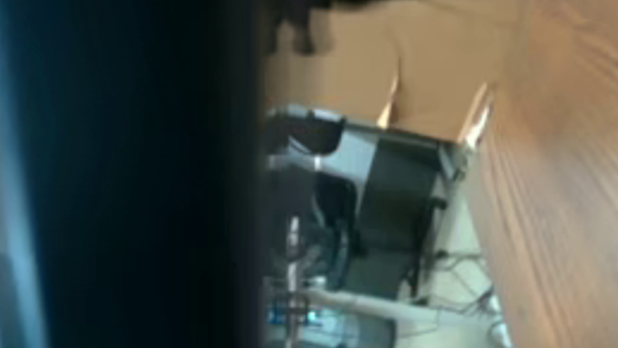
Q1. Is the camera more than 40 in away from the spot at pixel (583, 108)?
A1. Nope.

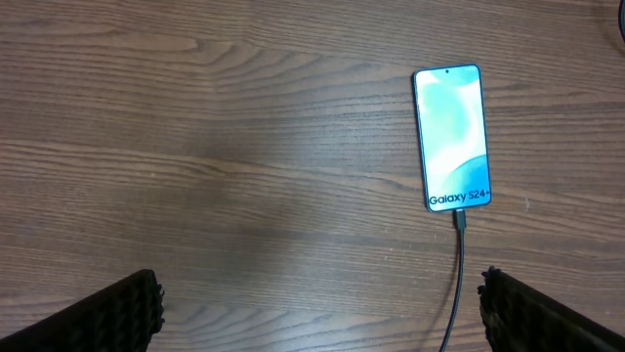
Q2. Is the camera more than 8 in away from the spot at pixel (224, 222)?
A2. Yep.

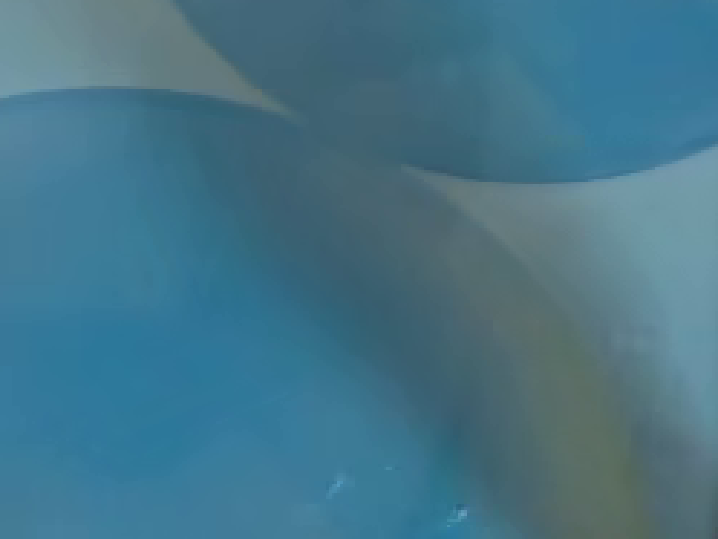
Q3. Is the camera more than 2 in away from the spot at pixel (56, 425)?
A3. Yep.

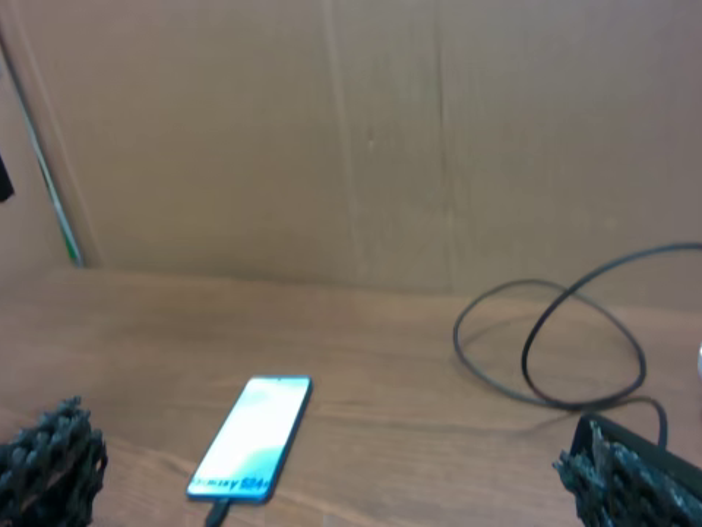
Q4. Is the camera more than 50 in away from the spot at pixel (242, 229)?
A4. Nope.

